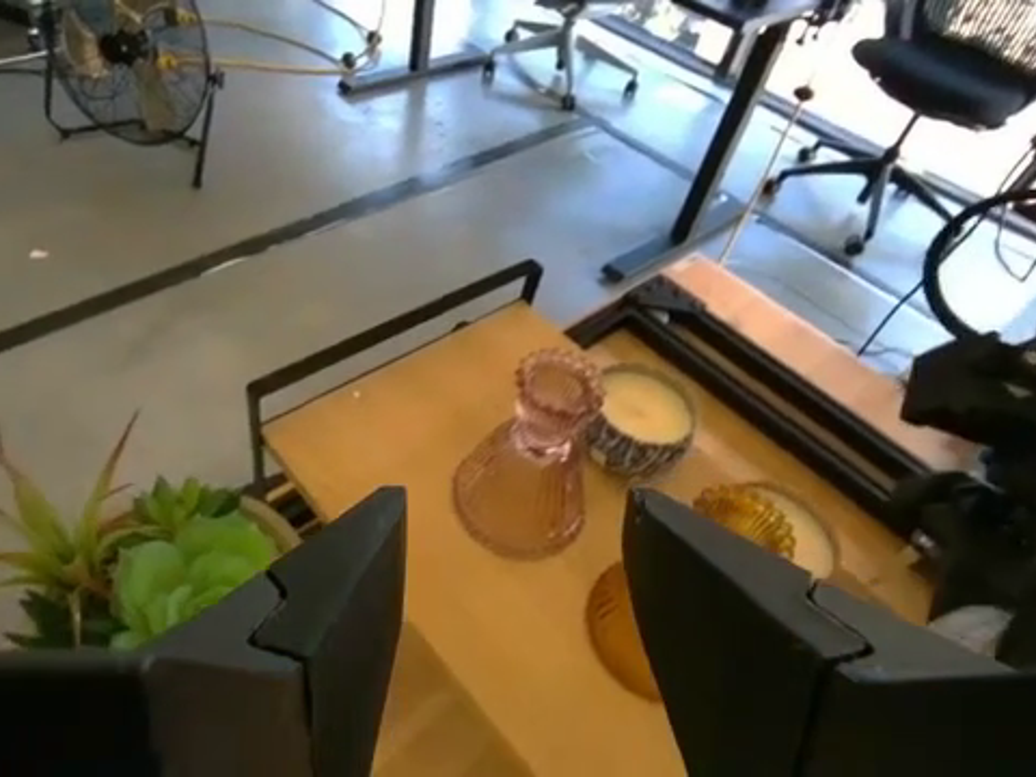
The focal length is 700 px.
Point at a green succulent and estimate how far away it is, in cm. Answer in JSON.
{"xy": [175, 575], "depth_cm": 29.6}
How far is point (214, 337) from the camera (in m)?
1.832
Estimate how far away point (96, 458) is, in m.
1.536
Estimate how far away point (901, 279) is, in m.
2.399
